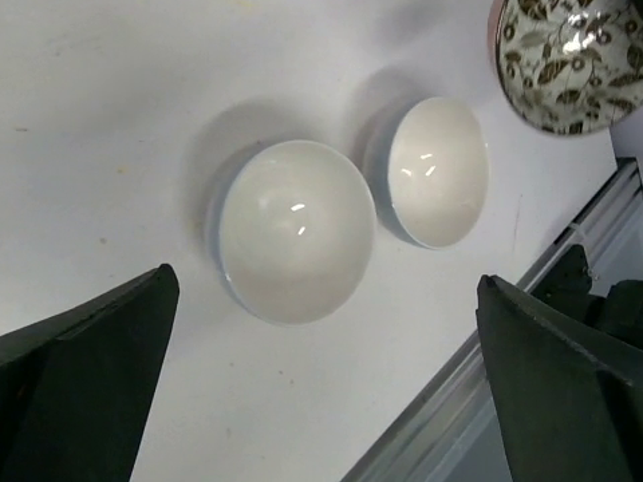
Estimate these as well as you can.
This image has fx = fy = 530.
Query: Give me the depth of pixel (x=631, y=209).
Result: approx. 0.724 metres
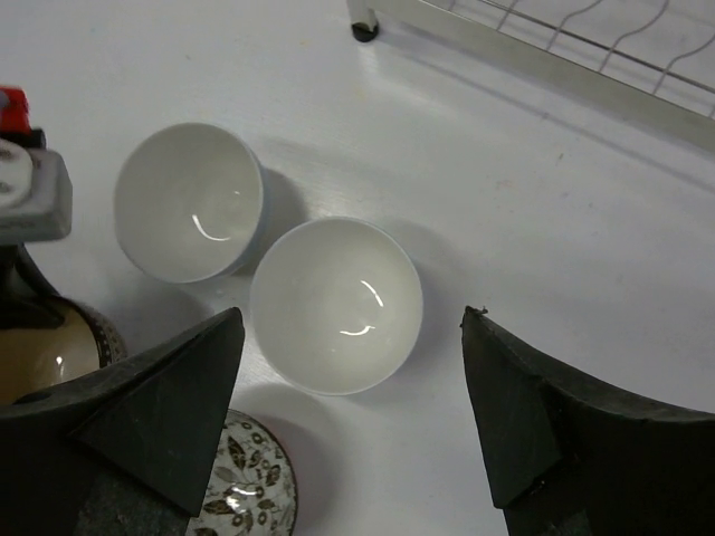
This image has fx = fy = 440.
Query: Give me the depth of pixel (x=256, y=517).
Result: approx. 0.330 metres
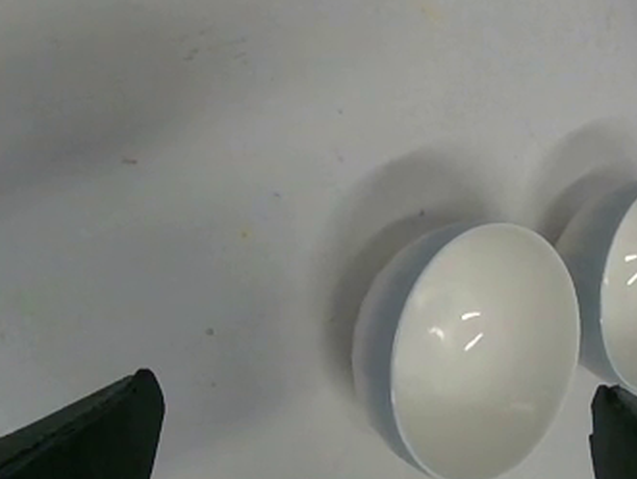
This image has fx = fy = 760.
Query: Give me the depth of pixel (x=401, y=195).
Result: approx. 0.366 metres
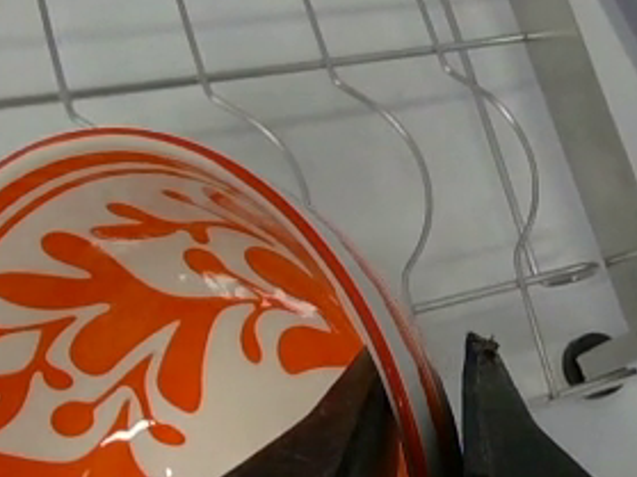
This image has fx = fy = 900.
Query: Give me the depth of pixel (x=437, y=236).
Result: approx. 0.323 metres
